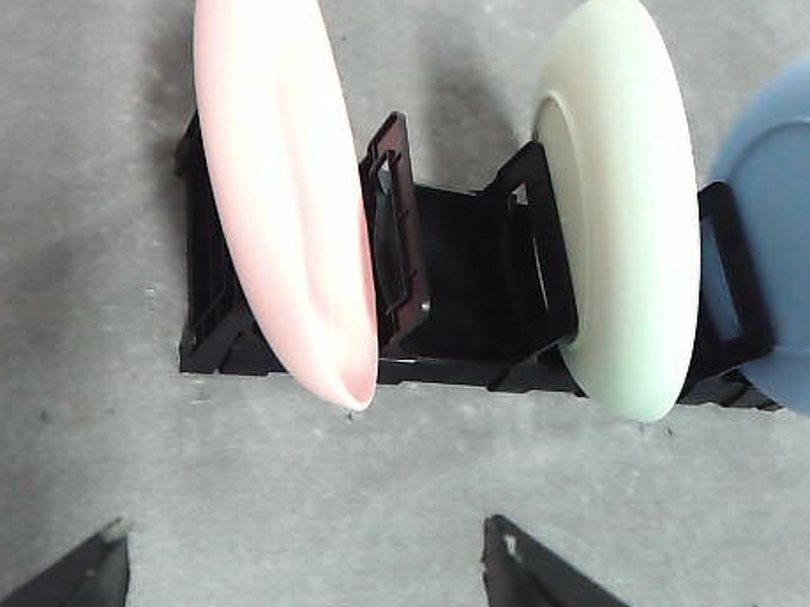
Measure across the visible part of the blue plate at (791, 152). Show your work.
True span ≈ 17.5 cm
Edge pixels: (785, 71), (785, 404)
Apparent span = 404 - 71 = 333 px
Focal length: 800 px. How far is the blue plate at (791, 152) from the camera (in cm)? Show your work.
Depth = focal length · true span / apparent span = 800 · 17.5 / 333 = 42.0 cm
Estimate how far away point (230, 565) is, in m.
0.351
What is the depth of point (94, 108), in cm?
40.4
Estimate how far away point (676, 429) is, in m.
0.484
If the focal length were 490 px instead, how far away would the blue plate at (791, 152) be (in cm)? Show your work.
Depth = focal length · true span / apparent span = 490 · 17.5 / 333 = 25.8 cm
